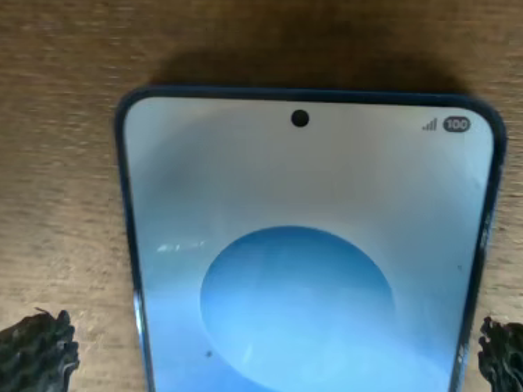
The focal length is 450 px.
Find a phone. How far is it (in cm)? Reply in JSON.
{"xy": [309, 195], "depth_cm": 9.2}
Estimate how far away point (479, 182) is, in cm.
8.6
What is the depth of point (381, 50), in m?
0.089
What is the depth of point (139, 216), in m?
0.098
